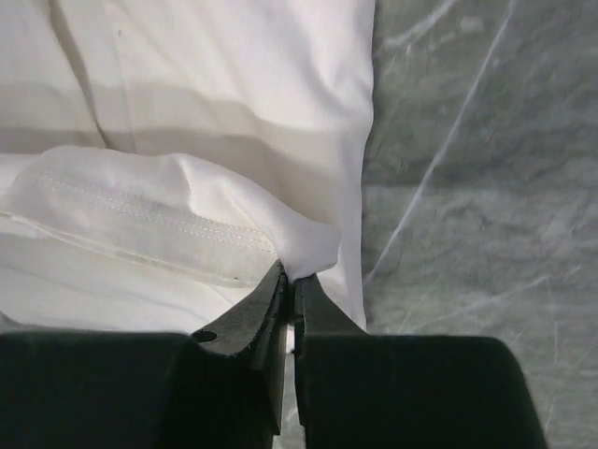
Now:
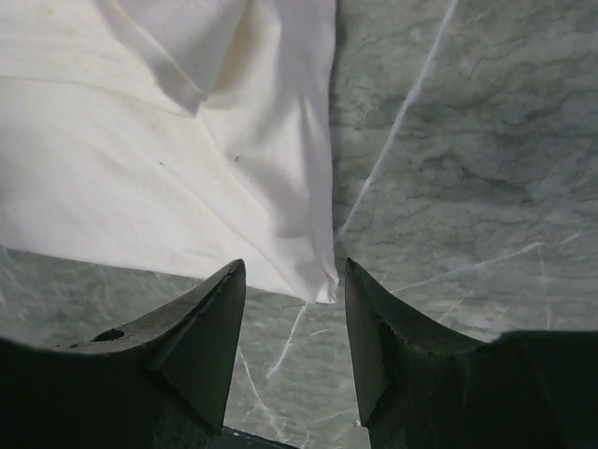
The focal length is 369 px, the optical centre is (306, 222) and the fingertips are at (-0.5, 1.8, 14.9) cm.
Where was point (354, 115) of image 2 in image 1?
[386, 175]
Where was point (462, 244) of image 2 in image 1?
[480, 281]
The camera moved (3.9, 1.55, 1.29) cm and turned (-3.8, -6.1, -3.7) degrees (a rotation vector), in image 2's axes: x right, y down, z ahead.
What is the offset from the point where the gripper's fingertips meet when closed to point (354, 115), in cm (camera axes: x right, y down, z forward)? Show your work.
Match in image 1: (386, 175)
Lens distortion: small
With the camera's turn undone = (386, 175) rotated by (3.8, 6.1, 3.7) degrees = (433, 155)
Parallax in x = 433 - 354 = 79 px
Pixels from centre = 433 - 306 = 127 px
Depth = (focal length * move right - pixels from centre * move ahead) / parallax = (369 * 3.9 - 127 * 1.29) / 79 = (1439.1 - 163.83) / 79 = 1275.27 / 79 = 16.1 cm
Right of the camera = (x - centre x) * depth / focal length = (354 - 306) * 16.1 / 369 = 2.1 cm
Down from the camera = (y - centre y) * depth / focal length = (115 - 222) * 16.1 / 369 = -4.7 cm
From the fingertips = (right, down, depth) - fingertips = (2.1, -4.7, 16.1) - (-0.5, 1.8, 14.9) = (2.6, -6.5, 1.2) cm
Between the fingers? no
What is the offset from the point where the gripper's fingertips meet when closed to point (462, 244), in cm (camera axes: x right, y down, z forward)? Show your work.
Match in image 1: (480, 281)
Lens distortion: small
With the camera's turn undone = (480, 281) rotated by (3.8, 6.1, 3.7) degrees = (525, 272)
Parallax in x = 525 - 462 = 63 px
Pixels from centre = 525 - 306 = 219 px
Depth = (focal length * move right - pixels from centre * move ahead) / parallax = (369 * 3.9 - 219 * 1.29) / 63 = (1439.1 - 282.51) / 63 = 1156.59 / 63 = 18.4 cm
Right of the camera = (x - centre x) * depth / focal length = (462 - 306) * 18.4 / 369 = 7.8 cm
Down from the camera = (y - centre y) * depth / focal length = (244 - 222) * 18.4 / 369 = 1.1 cm
From the fingertips = (right, down, depth) - fingertips = (7.8, 1.1, 18.4) - (-0.5, 1.8, 14.9) = (8.3, -0.7, 3.5) cm
Between the fingers? no
